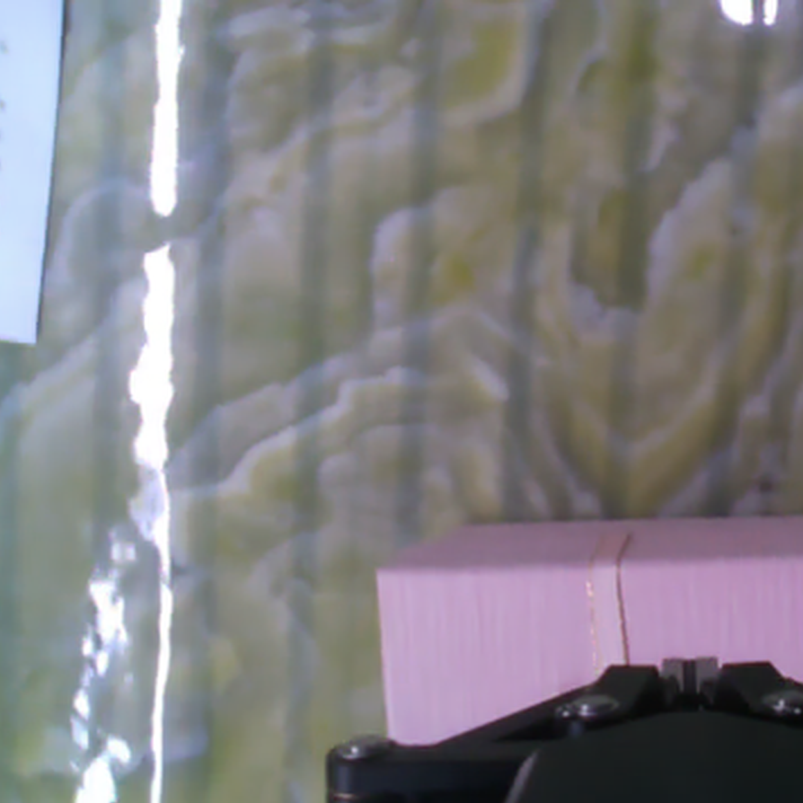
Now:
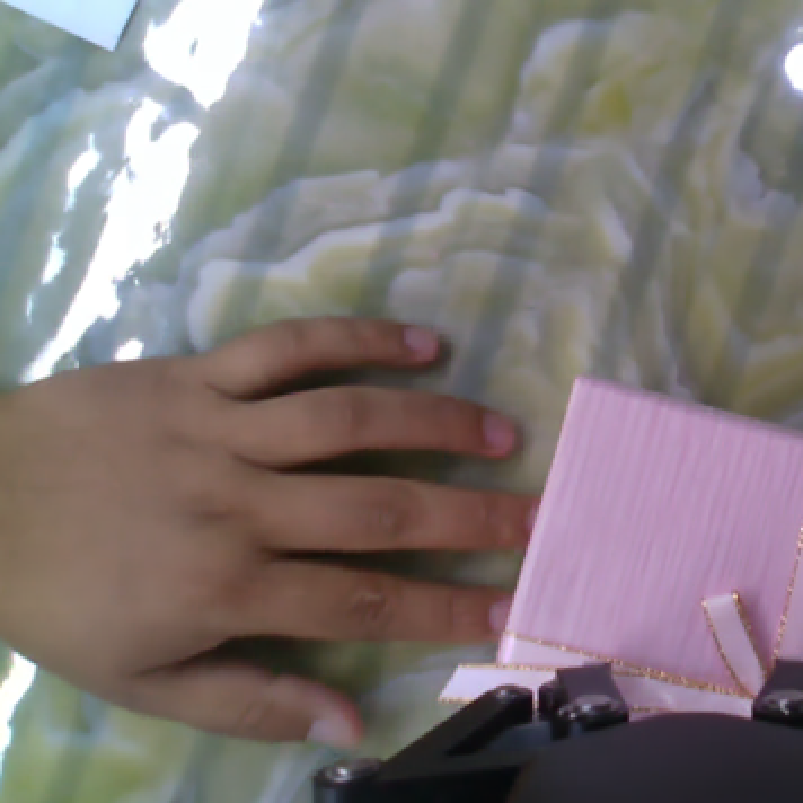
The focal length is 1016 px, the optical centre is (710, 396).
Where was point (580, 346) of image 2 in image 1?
[487, 481]
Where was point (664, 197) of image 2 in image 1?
[521, 338]
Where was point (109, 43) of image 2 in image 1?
[31, 340]
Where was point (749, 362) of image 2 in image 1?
[633, 457]
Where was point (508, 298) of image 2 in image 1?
[417, 459]
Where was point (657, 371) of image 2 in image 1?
[558, 486]
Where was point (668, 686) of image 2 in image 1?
hidden
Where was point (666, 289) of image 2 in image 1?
[545, 416]
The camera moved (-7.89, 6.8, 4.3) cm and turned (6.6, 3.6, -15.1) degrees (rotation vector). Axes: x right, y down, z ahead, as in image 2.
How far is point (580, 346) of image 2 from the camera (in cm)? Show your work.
Match in image 1: (487, 481)
Lens distortion: small
Corrected for the turn = (487, 481) rotated by (-6.6, -3.6, 15.1) degrees = (386, 530)
Parallax in x = 386 - 580 = -194 px
Pixels from centre = 386 - 710 = -324 px
Depth = (focal length · move right - pixels from centre · move ahead) / parallax = (1016 · (-7.89) - (-324) · 4.3) / (-194) = (-8016.24 - (-1393.2)) / (-194) = -6623.04 / (-194) = 34.1 cm
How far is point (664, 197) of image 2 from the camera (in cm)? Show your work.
Match in image 1: (521, 338)
Lens distortion: small
Corrected for the turn = (521, 338) rotated by (-6.6, -3.6, 15.1) degrees = (462, 398)
Parallax in x = 462 - 664 = -202 px
Pixels from centre = 462 - 710 = -248 px
Depth = (focal length · move right - pixels from centre · move ahead) / parallax = (1016 · (-7.89) - (-248) · 4.3) / (-202) = (-8016.24 - (-1066.4)) / (-202) = -6949.84 / (-202) = 34.4 cm
